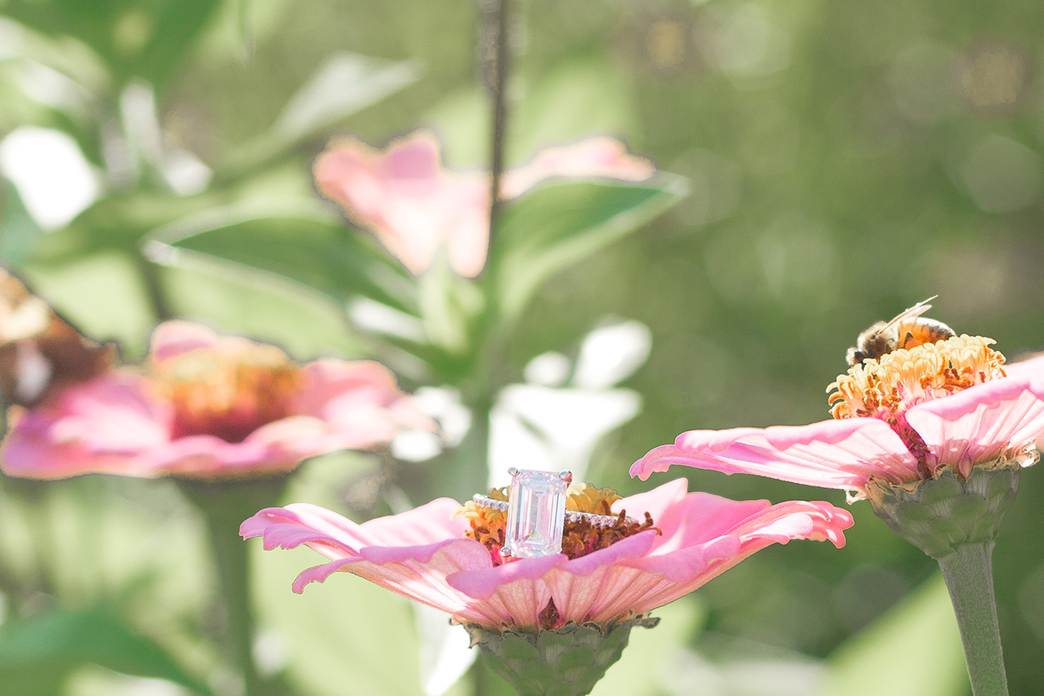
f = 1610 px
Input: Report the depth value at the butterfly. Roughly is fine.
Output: 0.23 meters
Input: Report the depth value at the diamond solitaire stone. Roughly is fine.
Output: 0.16 meters
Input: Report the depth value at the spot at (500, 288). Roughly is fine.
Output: 0.25 meters
